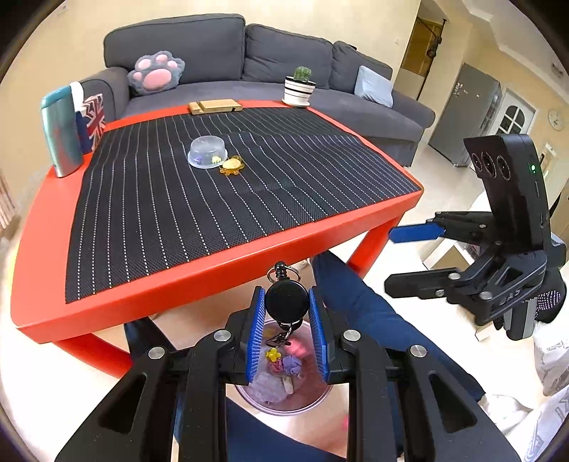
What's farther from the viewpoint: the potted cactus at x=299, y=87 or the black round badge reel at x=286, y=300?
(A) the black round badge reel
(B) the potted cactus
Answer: (B) the potted cactus
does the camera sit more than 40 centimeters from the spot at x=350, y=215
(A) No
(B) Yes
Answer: (A) No
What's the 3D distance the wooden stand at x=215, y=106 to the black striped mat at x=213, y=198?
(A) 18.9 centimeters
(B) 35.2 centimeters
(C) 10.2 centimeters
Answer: (B) 35.2 centimeters
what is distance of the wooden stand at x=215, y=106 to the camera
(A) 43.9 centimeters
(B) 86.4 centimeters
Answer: (A) 43.9 centimeters
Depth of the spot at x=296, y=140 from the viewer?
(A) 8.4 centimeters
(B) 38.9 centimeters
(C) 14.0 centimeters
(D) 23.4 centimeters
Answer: (B) 38.9 centimeters
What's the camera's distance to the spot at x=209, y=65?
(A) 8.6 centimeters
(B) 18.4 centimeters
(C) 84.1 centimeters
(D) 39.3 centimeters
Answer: (C) 84.1 centimeters
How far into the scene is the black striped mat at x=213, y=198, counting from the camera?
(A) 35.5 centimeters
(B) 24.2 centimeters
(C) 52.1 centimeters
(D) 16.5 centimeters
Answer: (B) 24.2 centimeters
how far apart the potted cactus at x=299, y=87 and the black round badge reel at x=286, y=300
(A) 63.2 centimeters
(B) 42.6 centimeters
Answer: (A) 63.2 centimeters
